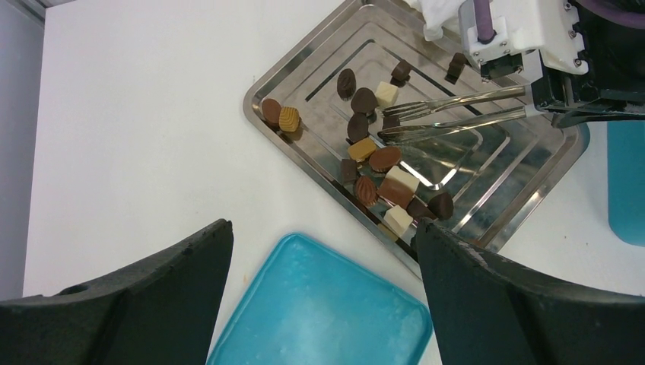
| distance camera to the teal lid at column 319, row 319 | 344 millimetres |
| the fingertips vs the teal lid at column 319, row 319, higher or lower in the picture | higher |
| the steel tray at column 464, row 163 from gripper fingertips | 278 millimetres |
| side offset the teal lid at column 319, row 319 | 6 millimetres to the left |
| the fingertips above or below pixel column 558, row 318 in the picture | above |
